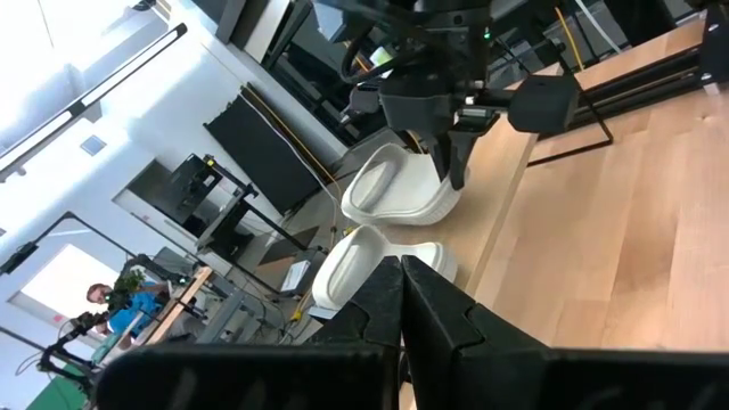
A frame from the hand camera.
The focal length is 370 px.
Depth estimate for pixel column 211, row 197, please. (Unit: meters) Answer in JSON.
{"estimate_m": 3.44}

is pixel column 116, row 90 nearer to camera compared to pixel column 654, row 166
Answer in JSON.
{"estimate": false}

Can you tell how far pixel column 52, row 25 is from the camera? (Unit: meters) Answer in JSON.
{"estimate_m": 3.34}

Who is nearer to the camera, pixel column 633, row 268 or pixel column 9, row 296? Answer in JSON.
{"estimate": "pixel column 633, row 268"}

